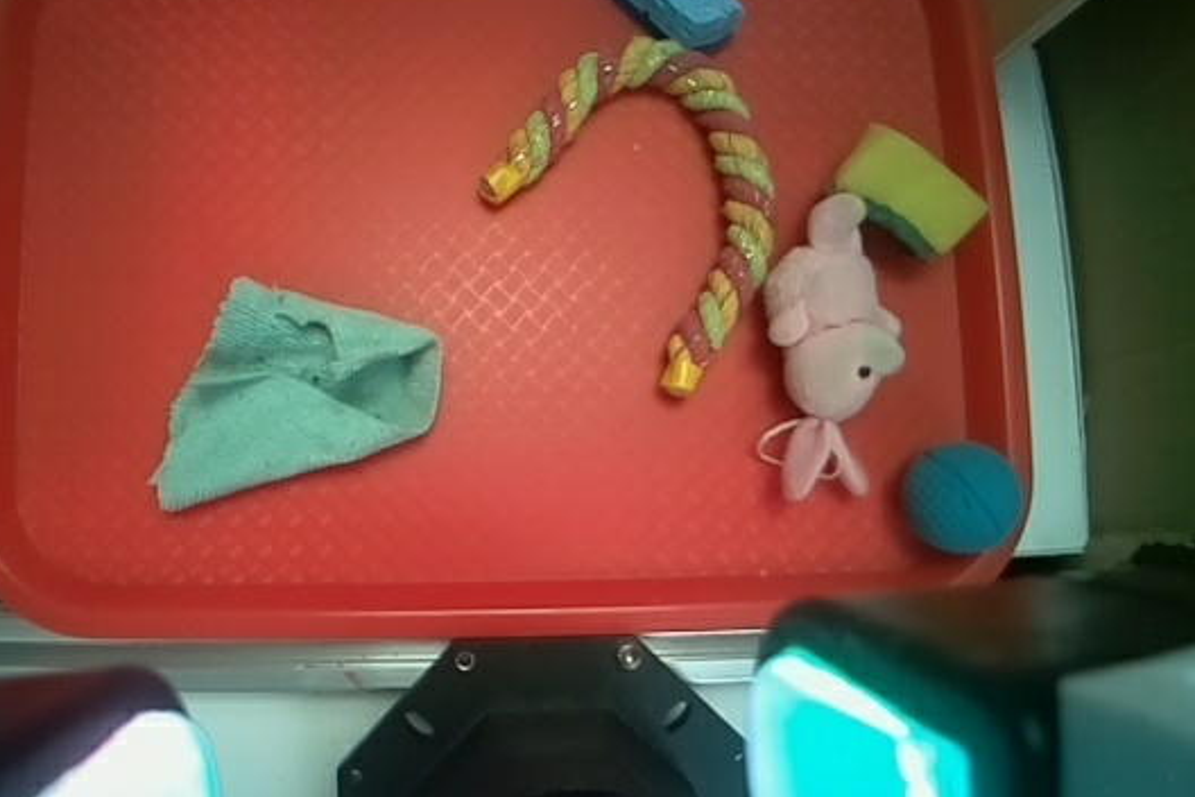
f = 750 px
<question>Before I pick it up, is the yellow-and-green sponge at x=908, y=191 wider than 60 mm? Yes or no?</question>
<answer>No</answer>
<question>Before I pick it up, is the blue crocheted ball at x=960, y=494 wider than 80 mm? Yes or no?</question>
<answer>No</answer>
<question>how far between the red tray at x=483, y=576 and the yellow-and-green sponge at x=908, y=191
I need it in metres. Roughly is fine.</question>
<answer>0.22 m</answer>
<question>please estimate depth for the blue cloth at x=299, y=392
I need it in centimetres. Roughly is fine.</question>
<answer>28 cm</answer>
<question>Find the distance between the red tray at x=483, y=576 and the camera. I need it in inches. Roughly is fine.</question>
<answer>11 in</answer>
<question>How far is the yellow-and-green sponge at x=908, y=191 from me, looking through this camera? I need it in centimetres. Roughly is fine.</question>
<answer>27 cm</answer>
